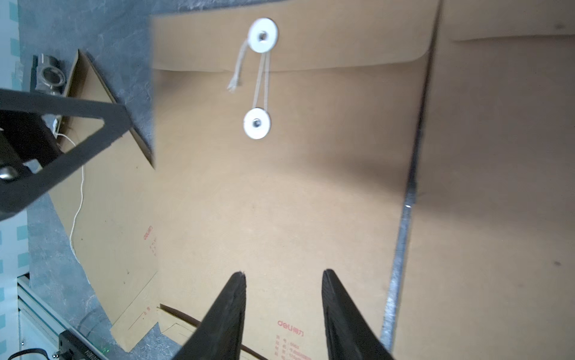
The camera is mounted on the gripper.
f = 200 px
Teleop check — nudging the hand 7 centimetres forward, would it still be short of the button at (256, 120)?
yes
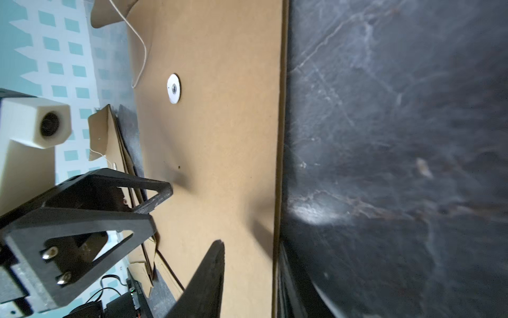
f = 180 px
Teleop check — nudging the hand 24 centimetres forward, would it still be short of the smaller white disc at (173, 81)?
no
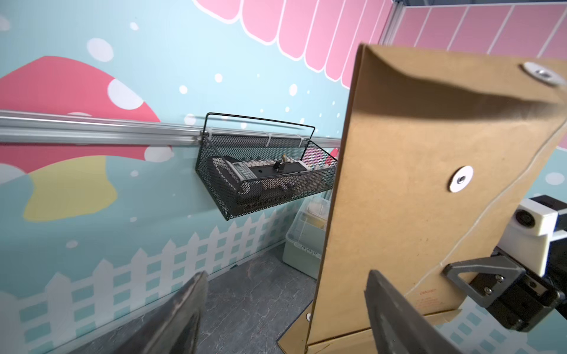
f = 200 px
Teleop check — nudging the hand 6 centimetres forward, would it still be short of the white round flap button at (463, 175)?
yes
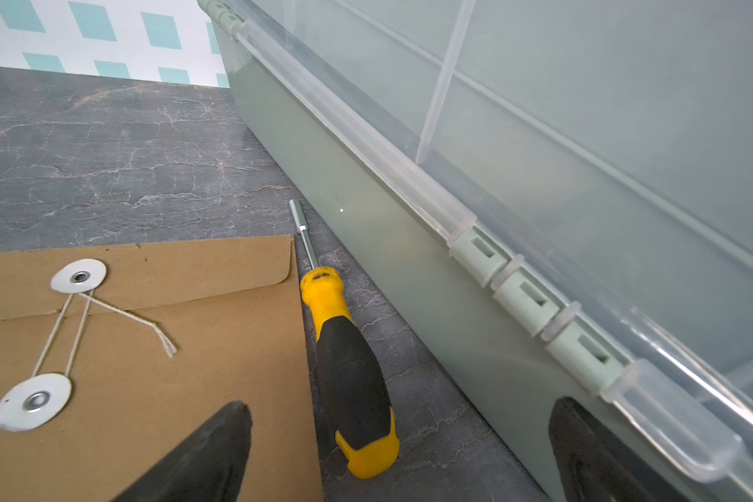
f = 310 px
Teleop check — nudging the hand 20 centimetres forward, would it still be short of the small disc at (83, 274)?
no
